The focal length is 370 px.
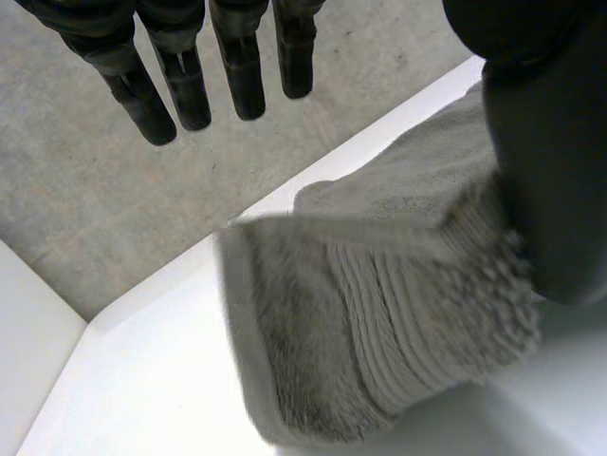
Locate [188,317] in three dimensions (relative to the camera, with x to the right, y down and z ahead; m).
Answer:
(-0.132, 0.098, 0.421)

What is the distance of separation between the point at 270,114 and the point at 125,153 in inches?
10.31

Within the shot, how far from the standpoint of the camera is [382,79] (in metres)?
0.725

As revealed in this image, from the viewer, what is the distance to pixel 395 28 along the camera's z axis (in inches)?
27.84

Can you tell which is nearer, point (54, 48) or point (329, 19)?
point (54, 48)

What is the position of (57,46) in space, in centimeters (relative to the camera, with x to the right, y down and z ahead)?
(-38.1, -28.5, 56.9)

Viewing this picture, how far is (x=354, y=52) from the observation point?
697mm

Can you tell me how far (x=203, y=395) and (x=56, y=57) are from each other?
57.8 centimetres

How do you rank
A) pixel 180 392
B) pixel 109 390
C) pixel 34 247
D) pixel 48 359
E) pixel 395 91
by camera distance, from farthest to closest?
1. pixel 395 91
2. pixel 34 247
3. pixel 48 359
4. pixel 109 390
5. pixel 180 392

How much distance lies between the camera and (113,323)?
0.572 meters

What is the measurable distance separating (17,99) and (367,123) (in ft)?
1.948

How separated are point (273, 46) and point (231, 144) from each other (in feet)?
0.617

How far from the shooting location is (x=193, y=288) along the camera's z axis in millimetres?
495

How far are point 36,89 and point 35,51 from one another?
5.5 centimetres

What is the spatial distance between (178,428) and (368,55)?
0.683m

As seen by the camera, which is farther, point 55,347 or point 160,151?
point 160,151

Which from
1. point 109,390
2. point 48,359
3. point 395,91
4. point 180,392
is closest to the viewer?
point 180,392

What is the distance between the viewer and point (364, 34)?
0.694m

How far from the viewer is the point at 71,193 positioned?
0.627m

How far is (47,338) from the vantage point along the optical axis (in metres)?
0.549

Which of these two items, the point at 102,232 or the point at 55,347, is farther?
the point at 102,232

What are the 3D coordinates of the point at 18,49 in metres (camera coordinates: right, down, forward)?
(-0.431, -0.273, 0.557)

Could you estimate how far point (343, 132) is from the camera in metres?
0.730
